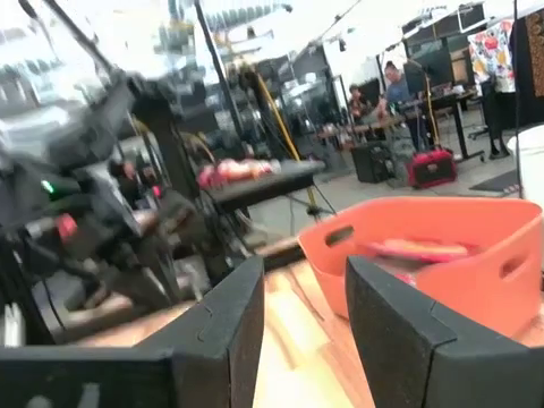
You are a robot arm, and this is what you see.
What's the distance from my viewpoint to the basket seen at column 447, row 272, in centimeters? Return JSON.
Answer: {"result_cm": 32.4}
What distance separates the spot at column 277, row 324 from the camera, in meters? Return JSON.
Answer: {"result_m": 0.524}
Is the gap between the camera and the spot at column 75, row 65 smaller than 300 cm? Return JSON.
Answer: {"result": false}
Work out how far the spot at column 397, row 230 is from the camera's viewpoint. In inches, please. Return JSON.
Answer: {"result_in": 23.3}
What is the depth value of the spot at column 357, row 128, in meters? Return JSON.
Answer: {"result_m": 4.772}
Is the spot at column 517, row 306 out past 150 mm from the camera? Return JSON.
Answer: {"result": true}
